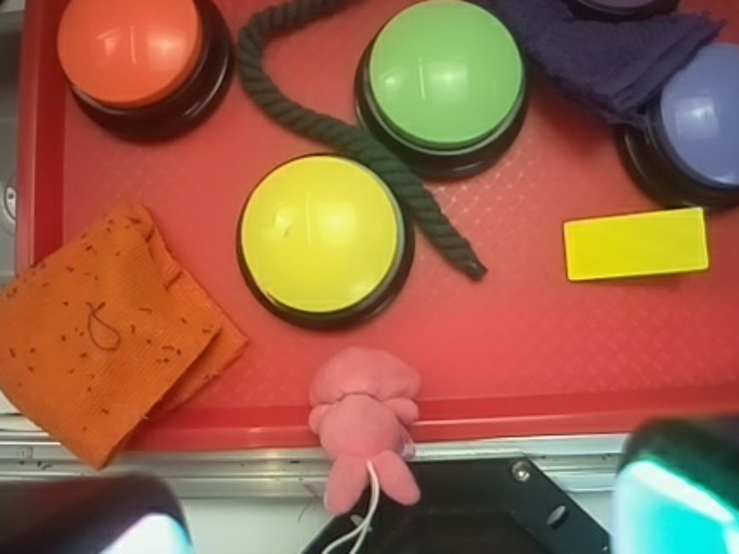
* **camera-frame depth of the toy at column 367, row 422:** 23.9 centimeters.
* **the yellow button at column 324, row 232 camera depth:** 26.0 centimeters.
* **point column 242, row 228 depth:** 26.5 centimeters.
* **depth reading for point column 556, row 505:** 26.1 centimeters.
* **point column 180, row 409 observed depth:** 29.0 centimeters.
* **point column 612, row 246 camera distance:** 28.0 centimeters.
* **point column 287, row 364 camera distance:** 29.0 centimeters.
